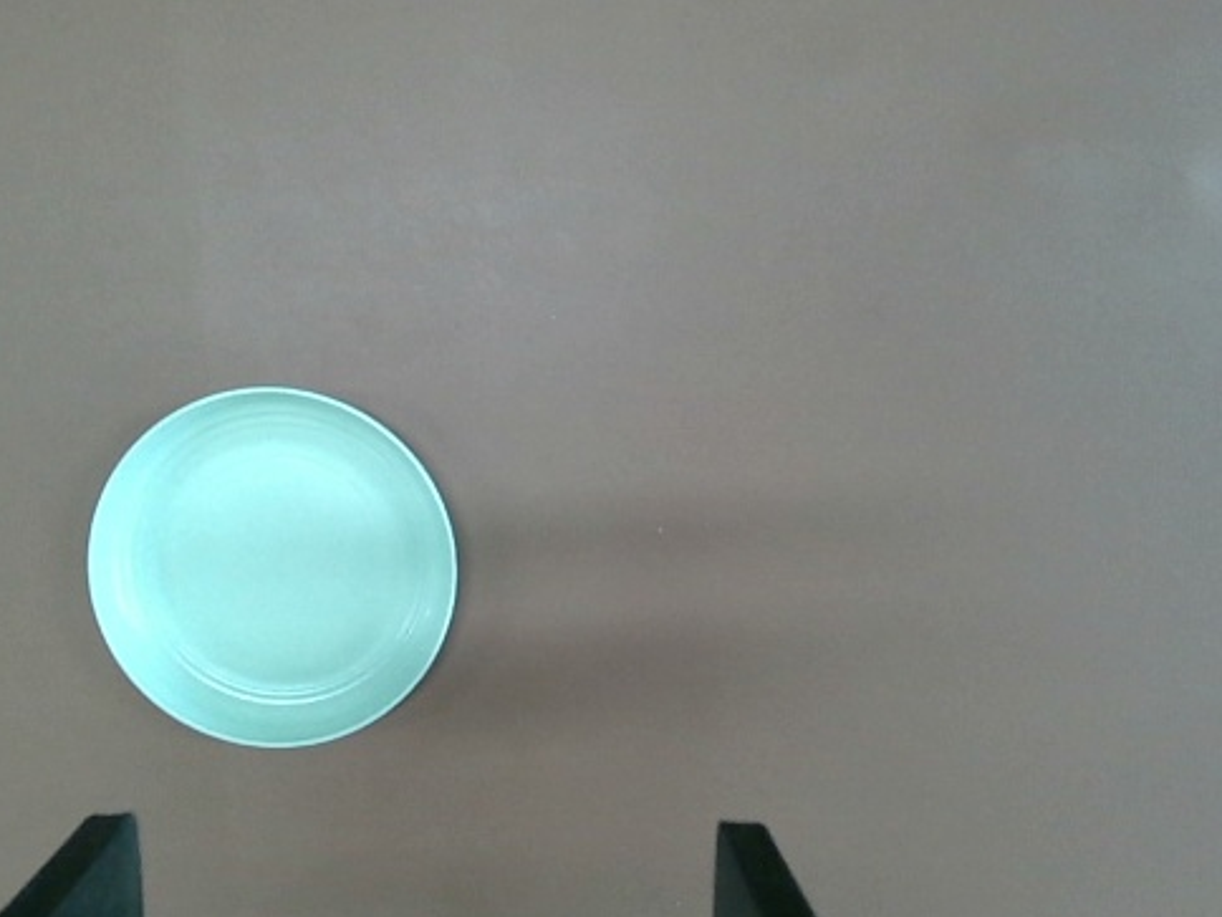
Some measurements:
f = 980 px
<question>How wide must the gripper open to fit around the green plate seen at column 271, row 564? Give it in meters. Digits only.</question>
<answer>0.199</answer>
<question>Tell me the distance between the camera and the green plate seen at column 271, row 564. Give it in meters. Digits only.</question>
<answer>0.546</answer>
